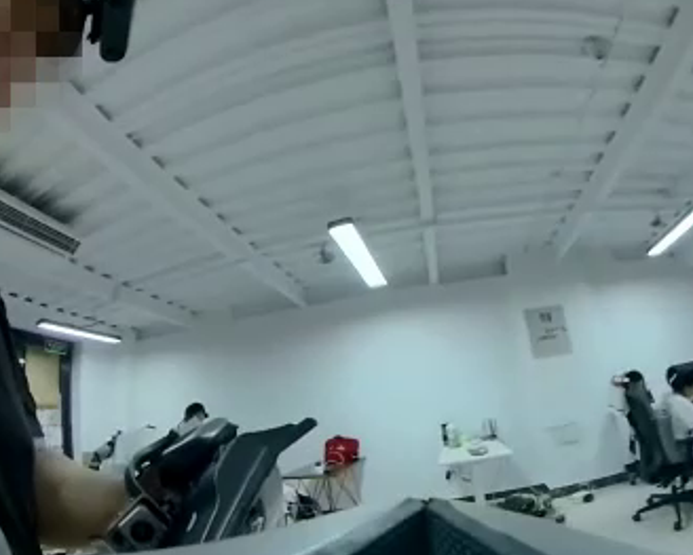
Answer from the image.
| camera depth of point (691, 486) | 48.5 inches. |
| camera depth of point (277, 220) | 116.3 inches. |
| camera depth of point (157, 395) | 183.0 inches. |
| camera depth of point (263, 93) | 70.6 inches. |
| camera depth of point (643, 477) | 54.0 inches. |
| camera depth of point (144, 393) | 187.7 inches. |
